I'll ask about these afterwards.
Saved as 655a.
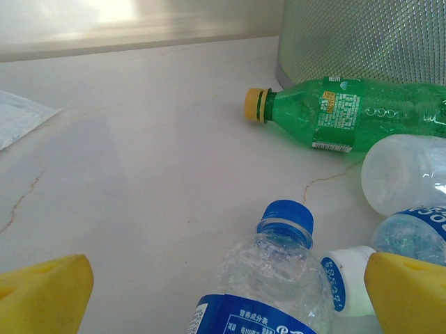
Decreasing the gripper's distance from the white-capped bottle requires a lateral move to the right.
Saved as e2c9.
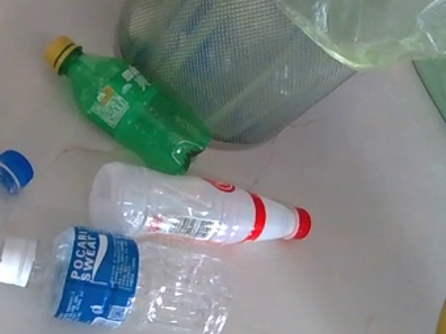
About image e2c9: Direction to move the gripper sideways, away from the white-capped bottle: right.
